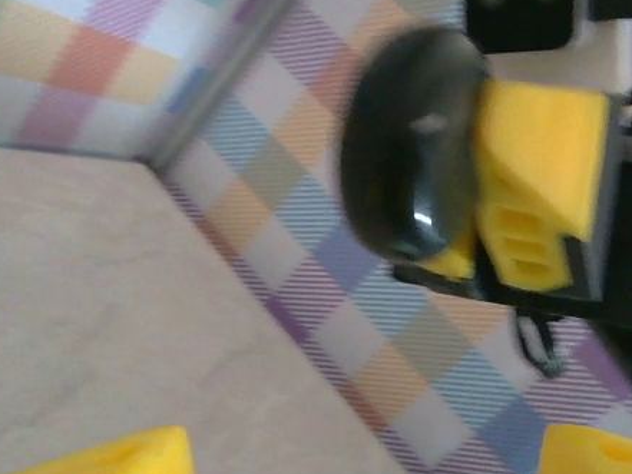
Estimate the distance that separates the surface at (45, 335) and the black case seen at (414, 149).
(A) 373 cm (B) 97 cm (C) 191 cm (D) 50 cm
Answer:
D
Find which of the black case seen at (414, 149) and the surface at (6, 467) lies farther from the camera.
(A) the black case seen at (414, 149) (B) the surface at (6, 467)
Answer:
B
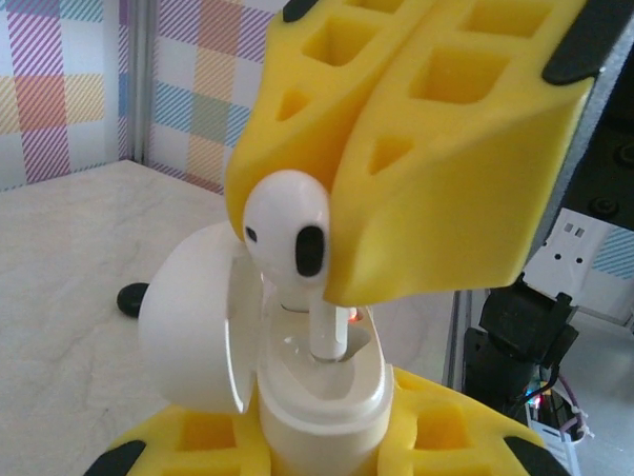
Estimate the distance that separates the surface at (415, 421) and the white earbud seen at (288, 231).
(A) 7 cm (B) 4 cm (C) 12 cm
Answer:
B
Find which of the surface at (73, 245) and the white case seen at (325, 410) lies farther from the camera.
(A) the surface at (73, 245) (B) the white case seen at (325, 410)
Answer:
A
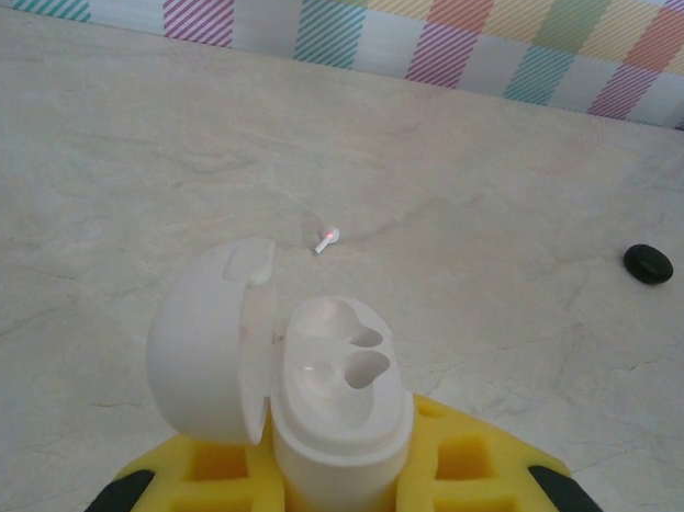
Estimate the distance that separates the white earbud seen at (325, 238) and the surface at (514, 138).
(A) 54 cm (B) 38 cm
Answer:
B
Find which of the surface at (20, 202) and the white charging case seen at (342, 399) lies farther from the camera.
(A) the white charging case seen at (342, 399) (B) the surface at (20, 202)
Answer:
B
